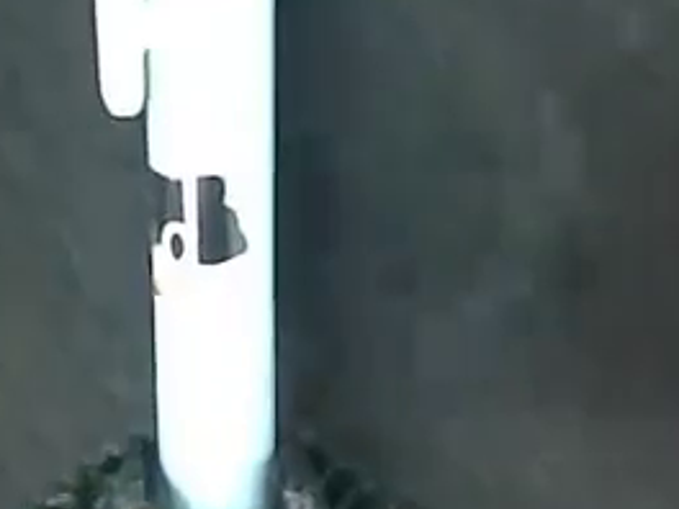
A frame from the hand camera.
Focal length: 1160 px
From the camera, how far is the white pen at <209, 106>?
about 10.2 centimetres
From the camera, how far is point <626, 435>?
about 13.3 centimetres
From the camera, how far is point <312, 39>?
about 11.3 centimetres
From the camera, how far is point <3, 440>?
about 13.5 centimetres
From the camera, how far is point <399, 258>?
about 12.3 centimetres
